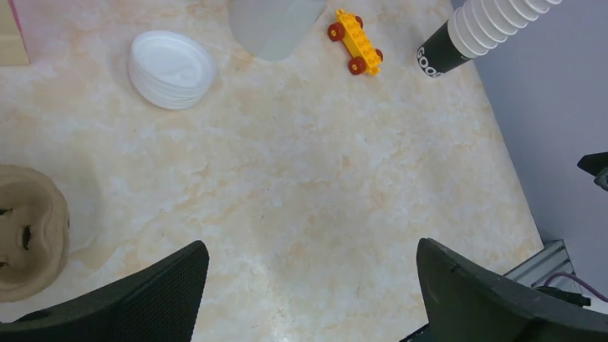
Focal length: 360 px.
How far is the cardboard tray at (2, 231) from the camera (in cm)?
28.1
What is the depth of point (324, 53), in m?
0.580
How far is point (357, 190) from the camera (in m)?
0.550
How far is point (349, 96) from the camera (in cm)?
58.6
